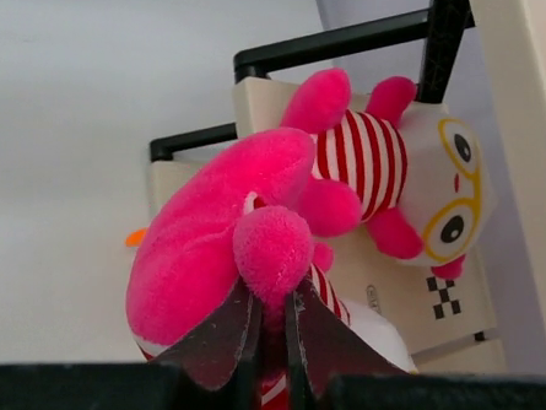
What distance separates the hot-pink stuffed toy near <216, 237> from the camera?
[1] 219 mm
[2] 104 mm
[3] 318 mm
[4] 151 mm
Answer: 4
Depth estimate for the point at <461, 289>, please.
[1] 214 mm
[2] 435 mm
[3] 105 mm
[4] 52 mm
Answer: 2
How far back from the lens is the point at <6, 298>?
[1] 823 mm
[2] 443 mm
Answer: 2
Q: distance between the hot-pink stuffed toy near <216, 237> and the point at <339, 254>?
[1] 2140 mm
[2] 228 mm
[3] 480 mm
[4] 1014 mm
Answer: 2
